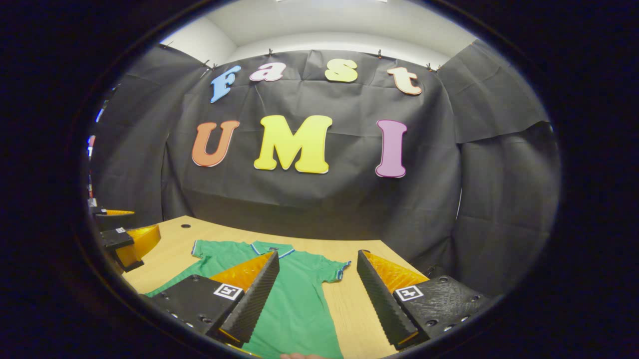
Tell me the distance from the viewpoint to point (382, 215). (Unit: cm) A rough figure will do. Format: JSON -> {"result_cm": 72}
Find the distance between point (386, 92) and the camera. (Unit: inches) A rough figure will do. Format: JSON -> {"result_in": 27}
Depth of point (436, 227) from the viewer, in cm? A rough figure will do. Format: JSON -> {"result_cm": 62}
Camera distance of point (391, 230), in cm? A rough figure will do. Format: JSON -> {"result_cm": 72}
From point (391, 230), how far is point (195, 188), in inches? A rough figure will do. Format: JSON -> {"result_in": 42}
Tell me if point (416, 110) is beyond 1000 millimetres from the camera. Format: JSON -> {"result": false}
